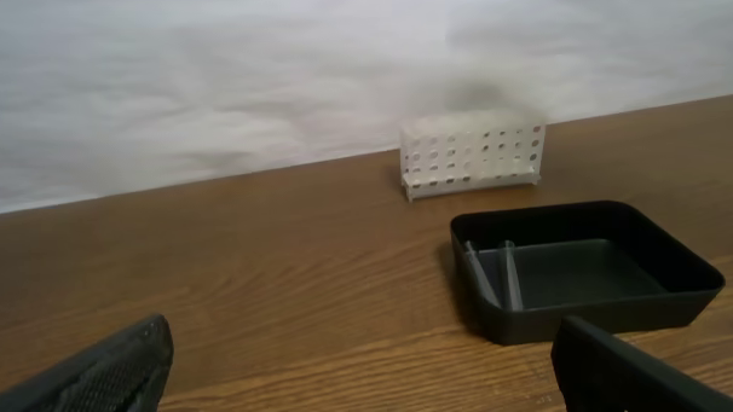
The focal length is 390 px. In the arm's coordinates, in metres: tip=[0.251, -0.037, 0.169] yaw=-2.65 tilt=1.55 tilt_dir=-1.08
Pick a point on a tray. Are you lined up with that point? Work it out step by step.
Tray: at (658, 309)
Where the gripper would land, going straight down: below the image
Error right in the image ~ 0.209 m
Error up in the image ~ 0.156 m
Image right, in the arm's axes = (cos(yaw), sin(yaw)) = (cos(-2.65), sin(-2.65)) = (-0.882, -0.472)
Image up, in the arm's axes = (-sin(yaw), cos(yaw)) = (0.472, -0.882)
Move = error right * image right + error up * image up = 0.209 * (-0.882, -0.472) + 0.156 * (0.472, -0.882) = (-0.111, -0.236) m
Goal = tip + move = (0.251, -0.037) + (-0.111, -0.236) = (0.140, -0.273) m
Length of the move = sqrt((-0.111)**2 + (-0.236)**2) = 0.261 m
Lined up (within 0.02 m)? 0.261 >= 0.02, so no
